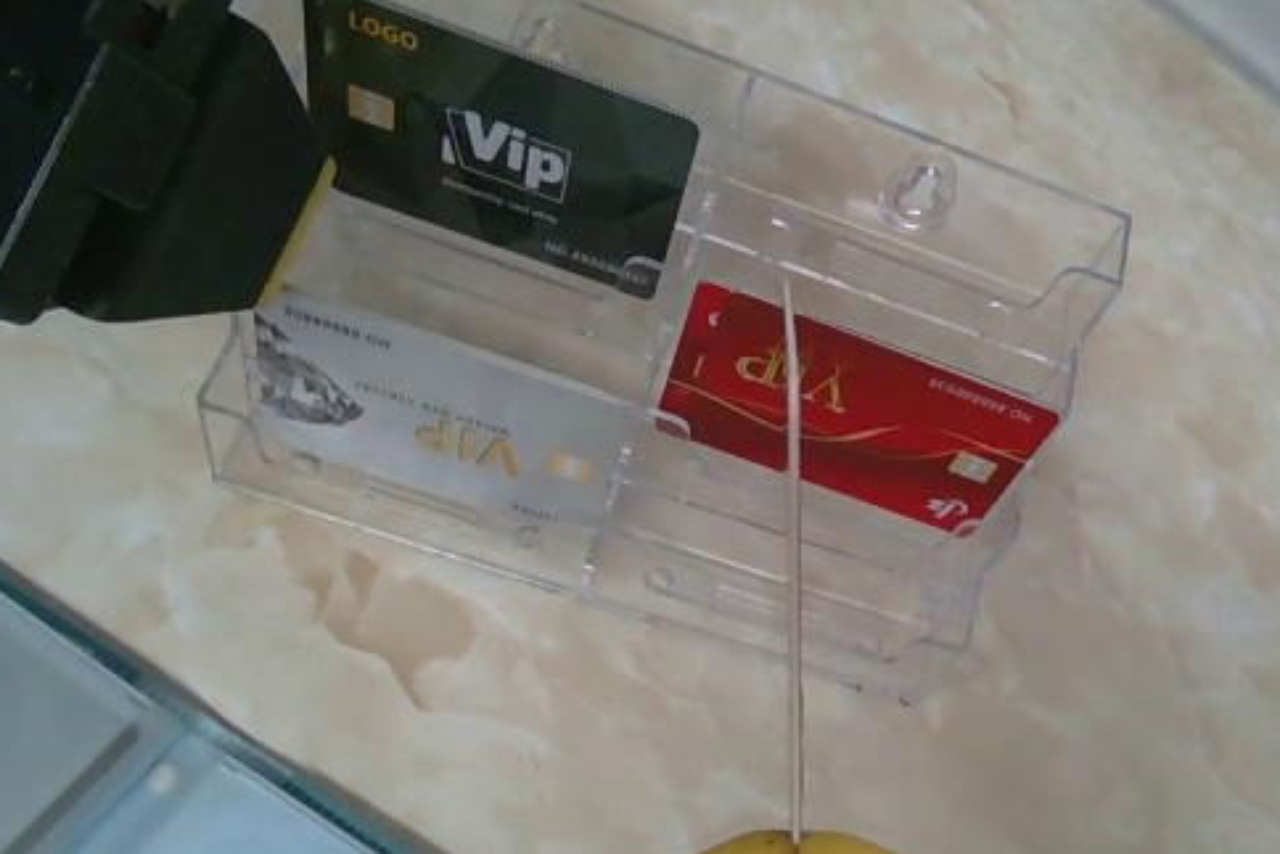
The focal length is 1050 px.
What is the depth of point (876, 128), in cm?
38.9
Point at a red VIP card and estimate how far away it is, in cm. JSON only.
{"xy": [908, 437], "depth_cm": 26.1}
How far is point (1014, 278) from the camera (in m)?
0.37
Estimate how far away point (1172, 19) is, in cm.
48.0
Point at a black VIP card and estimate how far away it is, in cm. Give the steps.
Position in the image: (456, 133)
Endpoints: (307, 74), (675, 216)
Size in pixels = √((675 − 307)² + (216 − 74)²) = 394 px
Real size ≈ 8.4 cm
Depth = focal length × real size ÷ size in pixels = 1050 × 8.4 ÷ 394 = 22.4 cm
